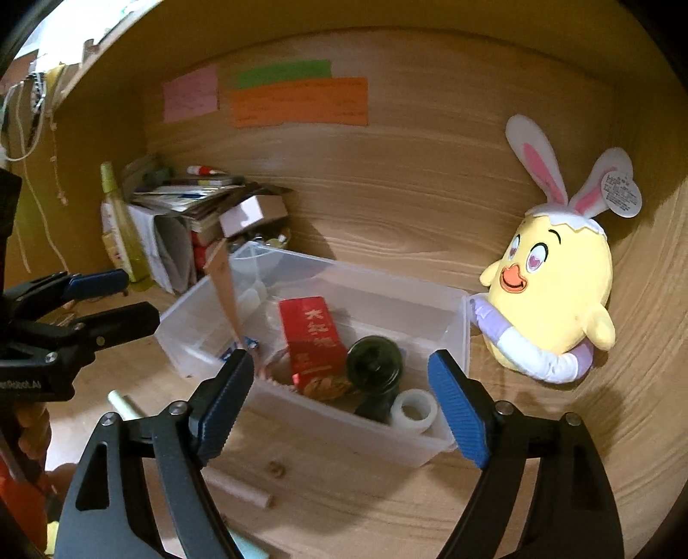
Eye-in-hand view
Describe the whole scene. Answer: A translucent plastic bin holding a few small items sits on a wooden surface in front of a curved-looking wood-grain wall. A plush toy leans at the right, and a cluttered pile of papers and boxes sits at the back left. Black gripper jaws with blue pads reach in from the bottom, and another gripper is visible at the left.
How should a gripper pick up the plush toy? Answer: Close gently around its soft body, and avoid pulling it by the ears or the tag.
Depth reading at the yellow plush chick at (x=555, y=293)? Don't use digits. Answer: one hundred seventy-three millimetres
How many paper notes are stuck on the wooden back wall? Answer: Three notes
